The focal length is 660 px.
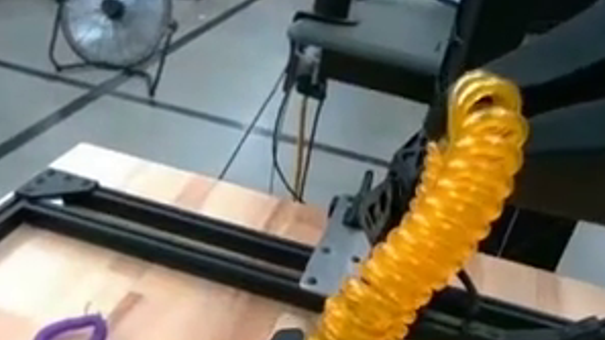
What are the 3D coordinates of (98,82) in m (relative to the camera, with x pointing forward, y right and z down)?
(3.263, -0.999, -0.422)

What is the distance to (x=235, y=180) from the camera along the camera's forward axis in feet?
8.624

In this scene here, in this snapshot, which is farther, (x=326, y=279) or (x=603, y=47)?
(x=326, y=279)

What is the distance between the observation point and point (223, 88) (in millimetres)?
3429

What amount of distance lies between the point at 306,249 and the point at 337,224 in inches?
2.06

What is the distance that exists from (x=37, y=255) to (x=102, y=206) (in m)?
0.093

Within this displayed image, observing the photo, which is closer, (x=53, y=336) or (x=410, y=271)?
(x=410, y=271)

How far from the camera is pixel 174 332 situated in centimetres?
53.2

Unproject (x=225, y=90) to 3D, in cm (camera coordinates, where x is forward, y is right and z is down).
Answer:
(340.7, -39.6, -39.3)

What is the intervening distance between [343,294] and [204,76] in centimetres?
351.3

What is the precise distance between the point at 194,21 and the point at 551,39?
14.348ft

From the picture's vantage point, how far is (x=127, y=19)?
3.159 meters

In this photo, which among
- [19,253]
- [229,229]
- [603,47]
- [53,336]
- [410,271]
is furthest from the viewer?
[229,229]

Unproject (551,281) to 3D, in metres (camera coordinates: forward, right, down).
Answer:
(0.688, 0.259, 0.118)

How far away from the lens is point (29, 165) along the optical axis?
2.462 m

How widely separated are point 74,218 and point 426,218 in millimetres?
586

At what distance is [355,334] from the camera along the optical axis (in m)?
0.091

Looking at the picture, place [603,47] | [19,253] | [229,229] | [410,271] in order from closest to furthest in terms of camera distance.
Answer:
[410,271]
[603,47]
[19,253]
[229,229]

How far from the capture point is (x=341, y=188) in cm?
267.3

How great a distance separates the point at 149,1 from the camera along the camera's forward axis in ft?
10.281

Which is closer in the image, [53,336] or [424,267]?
[424,267]

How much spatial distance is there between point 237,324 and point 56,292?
159 millimetres

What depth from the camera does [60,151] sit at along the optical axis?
259.6 cm
